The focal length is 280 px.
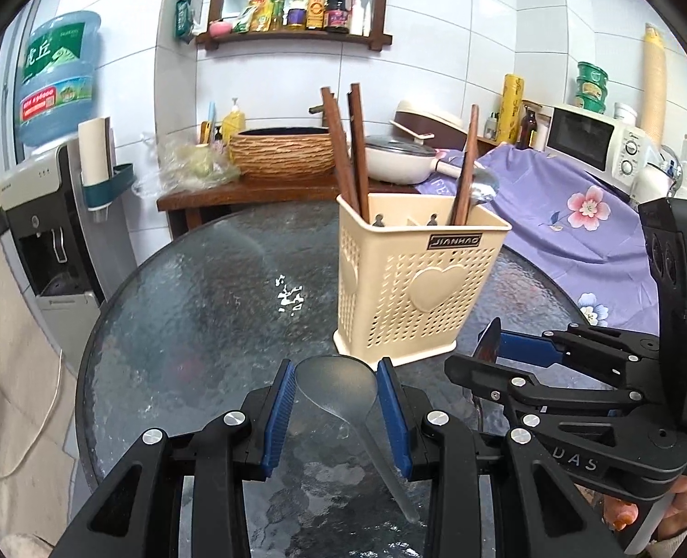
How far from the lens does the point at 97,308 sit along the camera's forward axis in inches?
22.62

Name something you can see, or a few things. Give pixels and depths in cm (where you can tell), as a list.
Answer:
- woven basin (283, 153): 72.0 cm
- translucent plastic spoon (339, 388): 11.7 cm
- white pan (398, 158): 76.3 cm
- water dispenser (49, 222)
- round glass table (210, 305)
- cream perforated utensil holder (419, 278): 21.2 cm

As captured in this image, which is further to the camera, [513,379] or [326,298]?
[326,298]

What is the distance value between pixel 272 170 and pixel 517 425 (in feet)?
2.688

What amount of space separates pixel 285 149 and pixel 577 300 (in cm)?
90.2

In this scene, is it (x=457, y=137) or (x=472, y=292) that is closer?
(x=472, y=292)

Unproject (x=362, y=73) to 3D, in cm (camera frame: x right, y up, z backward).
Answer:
(8.2, 86.5, -95.7)

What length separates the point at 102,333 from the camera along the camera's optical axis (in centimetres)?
26.4

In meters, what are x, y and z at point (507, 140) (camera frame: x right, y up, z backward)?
(0.742, 0.636, -1.013)

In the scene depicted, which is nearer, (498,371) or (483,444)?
(483,444)

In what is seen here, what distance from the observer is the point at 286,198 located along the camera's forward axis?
761 mm

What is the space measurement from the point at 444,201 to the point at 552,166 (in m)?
0.901

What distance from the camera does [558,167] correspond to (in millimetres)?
743

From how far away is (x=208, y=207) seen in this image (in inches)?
31.10

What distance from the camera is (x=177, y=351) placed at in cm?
26.7

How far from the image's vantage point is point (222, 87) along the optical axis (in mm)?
879

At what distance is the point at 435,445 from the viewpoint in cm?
6.7

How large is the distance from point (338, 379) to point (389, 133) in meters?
1.247
